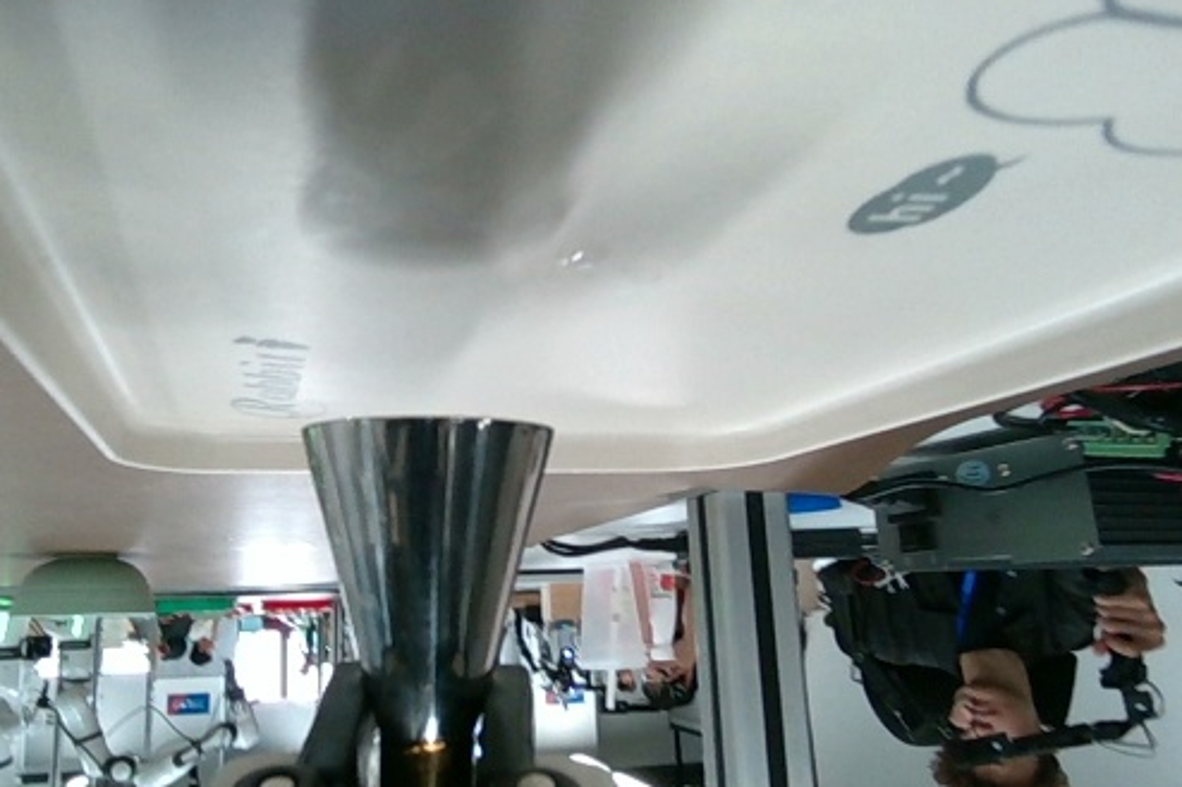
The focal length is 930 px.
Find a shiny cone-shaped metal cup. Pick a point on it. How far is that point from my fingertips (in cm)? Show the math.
Where the fingertips would meet: at (428, 753), depth ≈ 16.4 cm
Shiny cone-shaped metal cup: at (427, 501), depth ≈ 12.9 cm
Forward = object depth − fingertip depth = 12.9 − 16.4 = -3.5 cm
Right of the fingertips ≈ 0.2 cm
Down from the fingertips ≈ -4.9 cm
Total distance = √(forward² + right² + down²) = √((-3.5)² + 0.2² + (-4.9)²) = 6.0 cm
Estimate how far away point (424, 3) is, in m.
0.093
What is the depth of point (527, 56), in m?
0.103
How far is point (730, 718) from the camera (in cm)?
44.7
